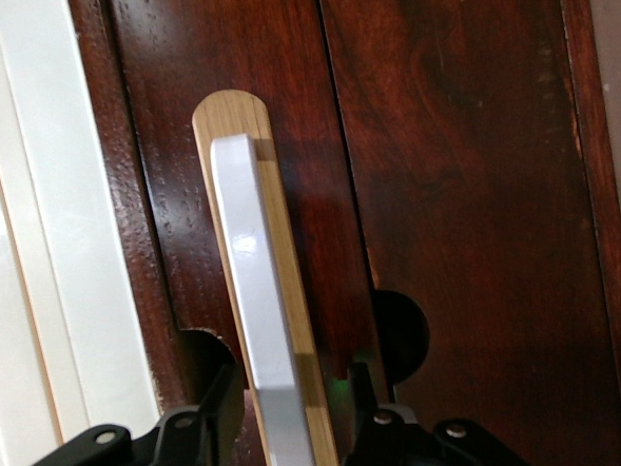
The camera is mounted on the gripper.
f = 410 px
Q: Camera distance of the spot at pixel (x=131, y=201)? Report lengths in millimeters. Leave out the unit.
A: 161
Q: Please determine how far apart the spot at pixel (x=92, y=185) and the spot at pixel (x=159, y=406) are. Report lengths in millimeters. Leave out the unit.
A: 93
Q: distance camera the spot at pixel (x=159, y=406)
Report lengths in millimeters. Leave out the unit.
A: 167
Q: Could you tell me how far apart the spot at pixel (x=516, y=379) and the spot at pixel (x=214, y=20) really are? Report lengths in millimeters. Leave out the unit.
A: 189
Q: depth from camera for the spot at pixel (x=92, y=185)
Report lengths in millimeters. Leave out the unit.
A: 160
Q: In this photo, does the spot at pixel (x=214, y=20) lie less than 100 millimeters from the point the shot was taken from?
A: No.
